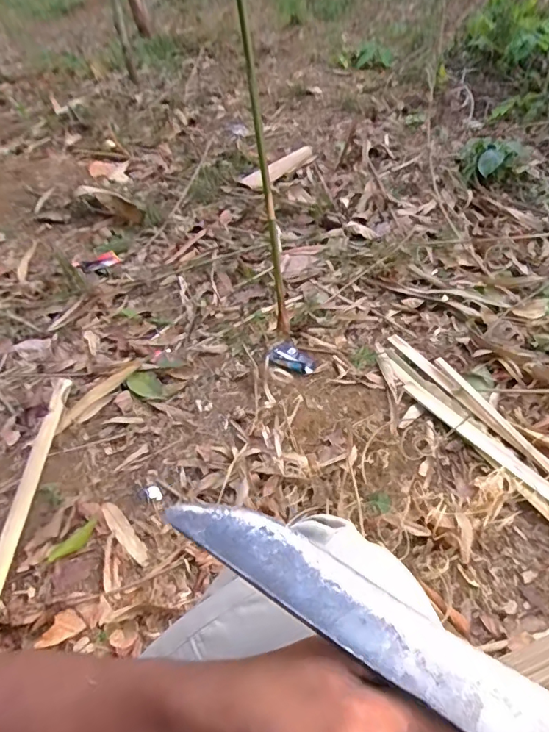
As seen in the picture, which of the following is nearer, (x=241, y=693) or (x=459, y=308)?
(x=241, y=693)

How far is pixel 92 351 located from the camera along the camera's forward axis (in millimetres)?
1078

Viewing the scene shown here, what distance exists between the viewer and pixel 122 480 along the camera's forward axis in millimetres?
820

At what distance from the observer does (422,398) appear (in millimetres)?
880

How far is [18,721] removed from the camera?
0.29m

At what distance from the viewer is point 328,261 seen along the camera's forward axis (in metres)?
1.27

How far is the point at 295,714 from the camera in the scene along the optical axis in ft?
0.67

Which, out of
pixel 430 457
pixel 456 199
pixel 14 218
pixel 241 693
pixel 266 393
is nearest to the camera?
pixel 241 693

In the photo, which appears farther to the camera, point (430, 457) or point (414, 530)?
point (430, 457)

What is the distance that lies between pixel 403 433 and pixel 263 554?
25.00 inches

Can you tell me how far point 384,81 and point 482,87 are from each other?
47.1 centimetres

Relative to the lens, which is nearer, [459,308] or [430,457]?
[430,457]

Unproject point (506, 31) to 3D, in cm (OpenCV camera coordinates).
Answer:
(108.7, -156.2, 216.1)

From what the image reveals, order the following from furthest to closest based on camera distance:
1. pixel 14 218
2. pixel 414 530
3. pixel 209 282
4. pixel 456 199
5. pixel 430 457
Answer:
pixel 14 218 → pixel 456 199 → pixel 209 282 → pixel 430 457 → pixel 414 530

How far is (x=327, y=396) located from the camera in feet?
2.96

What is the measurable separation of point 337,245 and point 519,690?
3.980 ft

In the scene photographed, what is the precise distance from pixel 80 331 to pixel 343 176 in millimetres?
1043

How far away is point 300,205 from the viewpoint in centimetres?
146.8

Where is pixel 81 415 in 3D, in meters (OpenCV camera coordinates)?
(-0.362, 0.093, 0.911)

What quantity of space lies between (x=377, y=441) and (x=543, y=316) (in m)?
0.54

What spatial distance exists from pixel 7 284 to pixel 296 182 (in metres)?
0.94

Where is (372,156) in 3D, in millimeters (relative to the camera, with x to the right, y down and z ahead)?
(370, -785, 1759)

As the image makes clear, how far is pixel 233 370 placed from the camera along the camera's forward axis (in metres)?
0.97
